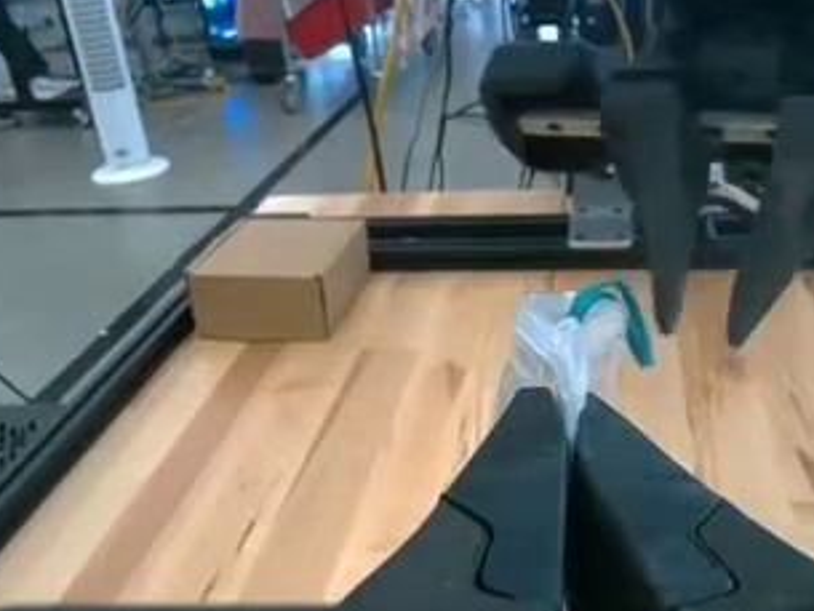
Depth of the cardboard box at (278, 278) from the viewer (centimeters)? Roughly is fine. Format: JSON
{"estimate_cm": 61}

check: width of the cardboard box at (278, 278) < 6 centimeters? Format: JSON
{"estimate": false}

